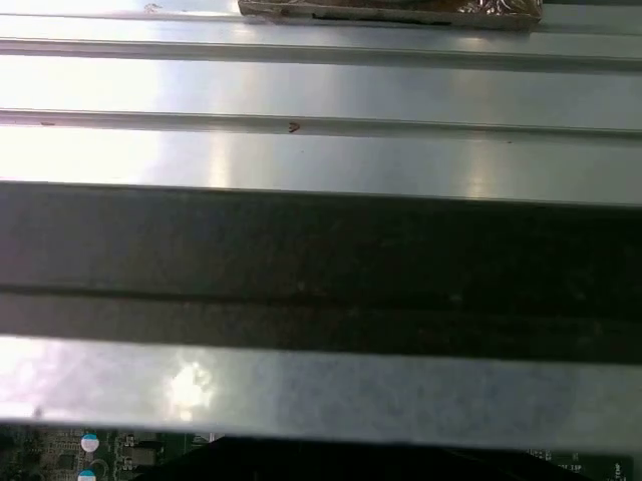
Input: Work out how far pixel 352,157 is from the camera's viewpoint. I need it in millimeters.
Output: Depth: 214mm.
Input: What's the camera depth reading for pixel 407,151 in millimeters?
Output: 214mm from the camera.
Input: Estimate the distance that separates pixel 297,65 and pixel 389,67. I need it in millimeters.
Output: Estimated: 50mm.
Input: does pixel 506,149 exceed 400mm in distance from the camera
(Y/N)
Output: N
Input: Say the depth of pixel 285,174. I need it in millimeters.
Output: 213mm.
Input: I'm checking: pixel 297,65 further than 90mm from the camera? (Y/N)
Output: Y
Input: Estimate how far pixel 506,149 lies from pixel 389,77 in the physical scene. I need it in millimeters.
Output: approx 74mm
